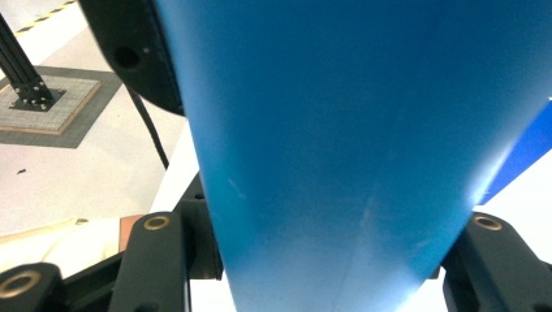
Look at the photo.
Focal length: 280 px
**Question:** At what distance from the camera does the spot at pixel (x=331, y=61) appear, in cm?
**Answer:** 3.4 cm

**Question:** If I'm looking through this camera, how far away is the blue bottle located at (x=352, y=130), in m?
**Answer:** 0.039 m

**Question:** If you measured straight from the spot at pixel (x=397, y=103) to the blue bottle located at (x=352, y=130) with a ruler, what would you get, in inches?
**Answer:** 0.3 in

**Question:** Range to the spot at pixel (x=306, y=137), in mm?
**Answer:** 41 mm

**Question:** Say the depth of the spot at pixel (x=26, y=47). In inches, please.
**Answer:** 39.5 in

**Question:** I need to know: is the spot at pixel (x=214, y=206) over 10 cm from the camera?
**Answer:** Nope

